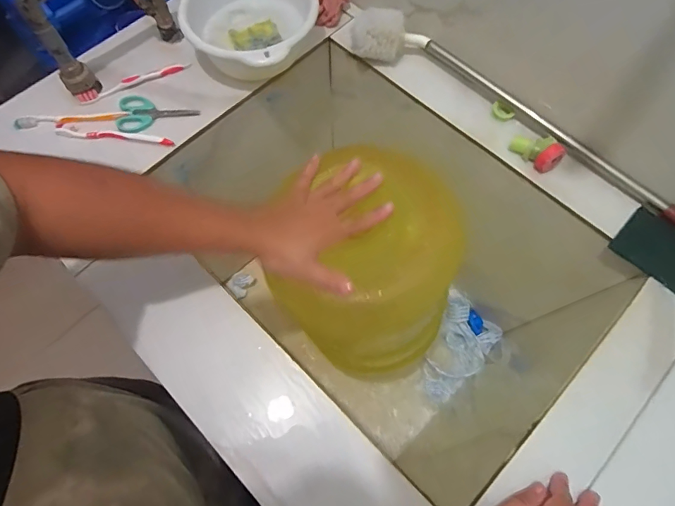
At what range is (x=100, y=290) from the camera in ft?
1.81

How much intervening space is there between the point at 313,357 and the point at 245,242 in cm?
53.0

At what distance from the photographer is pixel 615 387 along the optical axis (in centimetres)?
49.9

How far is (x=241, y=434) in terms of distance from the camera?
18.61 inches

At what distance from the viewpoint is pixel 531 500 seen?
1.419 ft

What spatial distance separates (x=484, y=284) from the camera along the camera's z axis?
0.98 m

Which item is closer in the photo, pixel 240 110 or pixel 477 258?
pixel 240 110

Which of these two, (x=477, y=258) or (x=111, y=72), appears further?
(x=477, y=258)

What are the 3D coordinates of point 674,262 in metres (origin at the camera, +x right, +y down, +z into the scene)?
(0.423, 0.012, 0.560)

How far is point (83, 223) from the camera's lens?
343mm

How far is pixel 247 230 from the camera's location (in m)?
0.44

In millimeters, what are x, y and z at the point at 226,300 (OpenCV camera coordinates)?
(-141, 60, 525)

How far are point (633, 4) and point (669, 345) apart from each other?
15.32 inches

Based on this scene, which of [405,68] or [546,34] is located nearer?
[546,34]

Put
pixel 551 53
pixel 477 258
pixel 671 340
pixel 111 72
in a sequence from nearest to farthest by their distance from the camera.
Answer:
pixel 671 340 < pixel 551 53 < pixel 111 72 < pixel 477 258

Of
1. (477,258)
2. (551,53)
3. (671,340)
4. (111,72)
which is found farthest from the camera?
(477,258)

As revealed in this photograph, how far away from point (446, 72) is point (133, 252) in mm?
546

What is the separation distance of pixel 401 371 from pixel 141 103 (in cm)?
70.2

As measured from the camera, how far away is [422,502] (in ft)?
1.46

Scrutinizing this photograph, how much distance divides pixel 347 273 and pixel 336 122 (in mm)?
469

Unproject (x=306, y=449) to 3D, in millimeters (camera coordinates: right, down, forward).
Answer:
(-36, 218, 465)

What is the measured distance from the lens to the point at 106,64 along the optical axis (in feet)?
2.21

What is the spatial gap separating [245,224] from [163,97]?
13.74 inches
